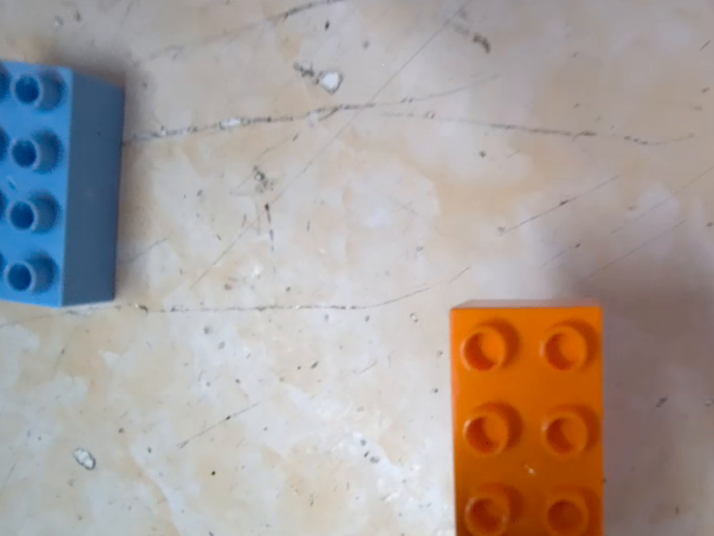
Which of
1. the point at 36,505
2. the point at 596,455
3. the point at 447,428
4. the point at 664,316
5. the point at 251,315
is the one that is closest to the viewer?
the point at 596,455

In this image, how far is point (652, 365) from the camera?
0.485 ft

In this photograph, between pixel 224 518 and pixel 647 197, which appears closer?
pixel 647 197

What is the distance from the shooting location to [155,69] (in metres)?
0.201

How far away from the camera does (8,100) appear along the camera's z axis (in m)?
0.193

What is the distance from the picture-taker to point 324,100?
0.182 m

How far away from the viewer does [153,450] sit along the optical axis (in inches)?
8.08

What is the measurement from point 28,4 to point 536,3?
0.160m

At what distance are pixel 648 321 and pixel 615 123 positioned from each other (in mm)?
57

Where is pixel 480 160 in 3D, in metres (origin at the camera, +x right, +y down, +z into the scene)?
(0.038, -0.031, 0.165)

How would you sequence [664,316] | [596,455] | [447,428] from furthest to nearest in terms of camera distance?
[447,428], [664,316], [596,455]

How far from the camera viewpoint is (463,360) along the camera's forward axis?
0.354 feet

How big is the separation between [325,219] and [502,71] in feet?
0.228

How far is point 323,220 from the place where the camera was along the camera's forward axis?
0.183m

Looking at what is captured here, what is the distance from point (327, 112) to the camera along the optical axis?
182 mm

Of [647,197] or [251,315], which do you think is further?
[251,315]

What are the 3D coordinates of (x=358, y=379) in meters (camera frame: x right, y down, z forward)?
(0.002, 0.033, 0.181)

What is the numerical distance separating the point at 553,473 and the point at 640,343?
67mm

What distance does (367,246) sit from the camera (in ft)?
0.586

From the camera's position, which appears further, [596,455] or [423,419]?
[423,419]

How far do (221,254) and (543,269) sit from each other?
103 millimetres

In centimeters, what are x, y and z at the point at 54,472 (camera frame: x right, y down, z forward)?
(-9.6, 6.5, 21.8)

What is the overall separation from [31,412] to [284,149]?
0.395ft
